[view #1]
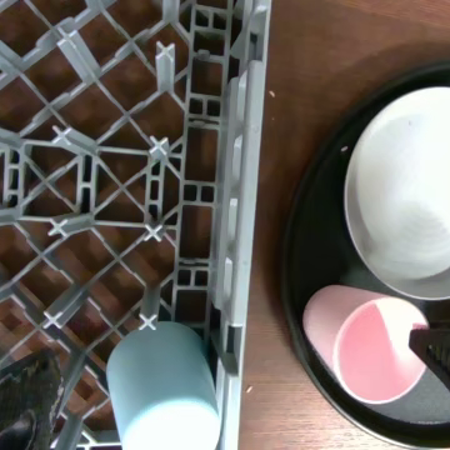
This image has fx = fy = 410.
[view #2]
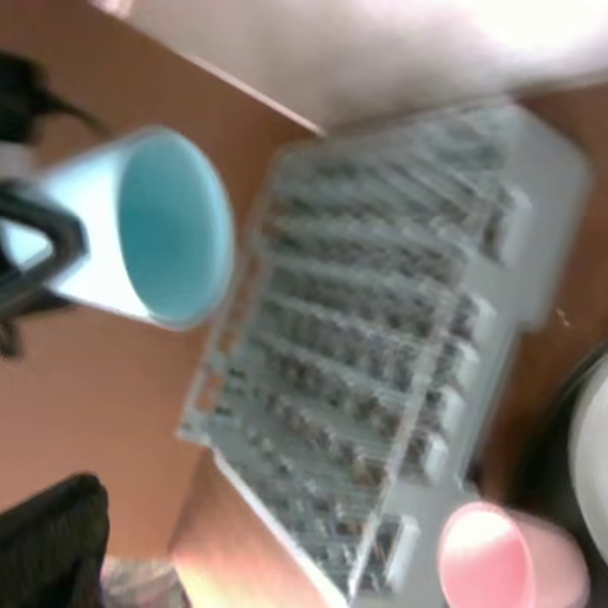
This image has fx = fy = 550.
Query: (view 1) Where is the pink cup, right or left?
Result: right
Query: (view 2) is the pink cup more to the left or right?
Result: right
